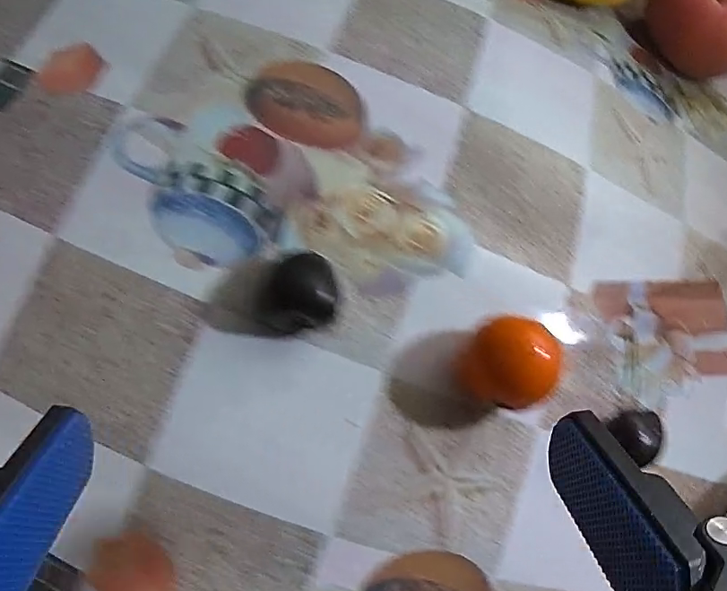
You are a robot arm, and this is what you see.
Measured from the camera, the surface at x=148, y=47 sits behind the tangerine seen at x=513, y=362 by 3.3 cm.
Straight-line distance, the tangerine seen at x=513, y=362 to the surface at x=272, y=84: 14.8 cm.
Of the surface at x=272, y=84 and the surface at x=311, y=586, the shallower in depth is the surface at x=311, y=586.
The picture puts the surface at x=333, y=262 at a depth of 20.6 cm.
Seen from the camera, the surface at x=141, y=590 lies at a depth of 15.9 cm.
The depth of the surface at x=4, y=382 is 16.5 cm.
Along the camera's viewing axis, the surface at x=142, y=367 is 18.0 cm out.
